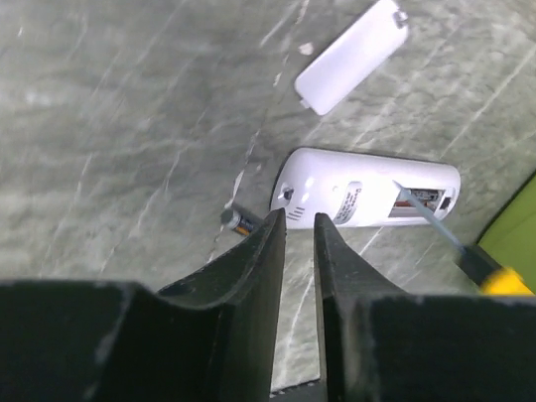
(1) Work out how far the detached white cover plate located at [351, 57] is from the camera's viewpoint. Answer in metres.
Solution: 0.185 metres
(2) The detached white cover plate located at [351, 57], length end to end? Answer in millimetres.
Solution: 62 millimetres
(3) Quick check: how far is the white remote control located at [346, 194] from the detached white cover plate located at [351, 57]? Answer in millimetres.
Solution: 70 millimetres
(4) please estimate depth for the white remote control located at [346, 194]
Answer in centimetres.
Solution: 20.8 centimetres
